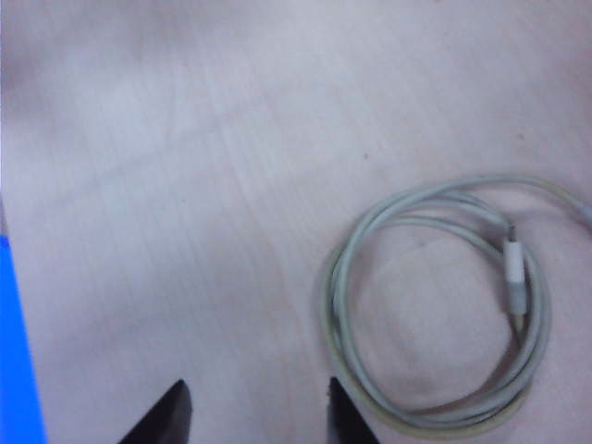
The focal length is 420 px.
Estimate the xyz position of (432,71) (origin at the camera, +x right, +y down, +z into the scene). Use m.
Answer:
(0.058, -0.066, 0.188)

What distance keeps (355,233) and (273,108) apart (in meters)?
0.074

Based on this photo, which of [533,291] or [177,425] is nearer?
[177,425]

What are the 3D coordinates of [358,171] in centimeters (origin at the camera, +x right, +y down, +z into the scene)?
(2.5, -2.2, 18.5)

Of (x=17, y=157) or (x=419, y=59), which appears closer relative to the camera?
(x=419, y=59)

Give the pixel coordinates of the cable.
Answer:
[339,287]

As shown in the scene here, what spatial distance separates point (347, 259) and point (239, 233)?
51mm

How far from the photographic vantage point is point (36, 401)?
0.194 meters

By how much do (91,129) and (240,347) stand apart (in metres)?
0.140

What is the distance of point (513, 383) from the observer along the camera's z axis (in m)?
0.154

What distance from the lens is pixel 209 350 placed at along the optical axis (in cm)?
18.2

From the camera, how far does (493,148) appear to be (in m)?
0.175

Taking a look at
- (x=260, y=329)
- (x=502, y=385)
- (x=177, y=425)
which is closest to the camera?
(x=177, y=425)

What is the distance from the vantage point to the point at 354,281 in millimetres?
175

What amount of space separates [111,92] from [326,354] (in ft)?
0.573

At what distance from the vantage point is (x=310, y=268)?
18.0 cm

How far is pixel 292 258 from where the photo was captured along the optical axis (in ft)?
0.601

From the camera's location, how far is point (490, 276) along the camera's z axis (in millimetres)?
164
